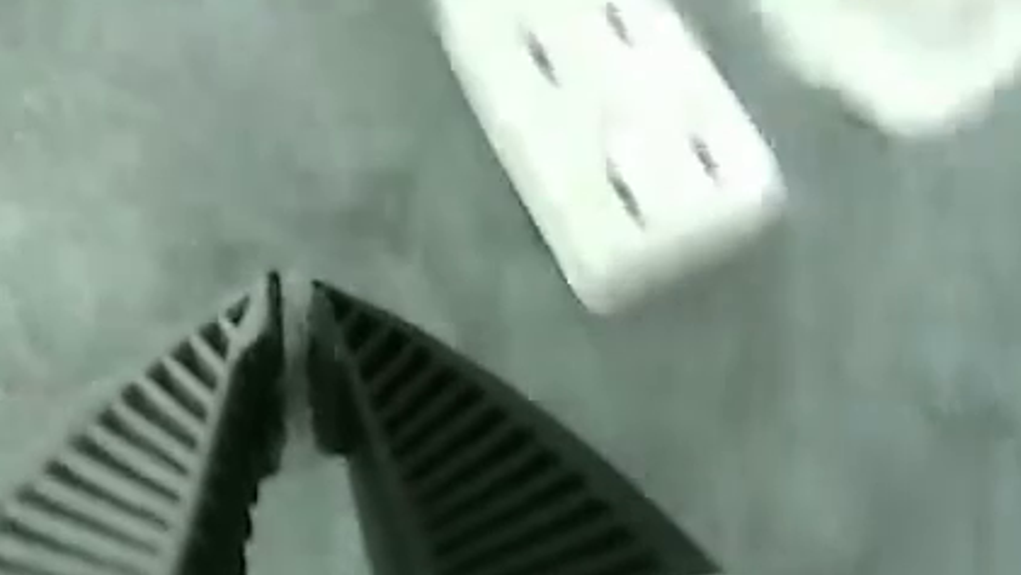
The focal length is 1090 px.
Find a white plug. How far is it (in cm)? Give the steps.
Pixel: (641, 166)
Edges: (491, 139), (688, 29)
Apparent span = sqrt((688 - 491)**2 + (139 - 29)**2) = 226 px
Actual span ~ 3.1 cm
Distance from the camera = focal length * actual span / apparent span = 1090 * 3.1 / 226 = 15.0 cm
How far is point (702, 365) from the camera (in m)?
0.159
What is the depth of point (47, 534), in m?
0.087
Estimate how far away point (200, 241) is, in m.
0.168
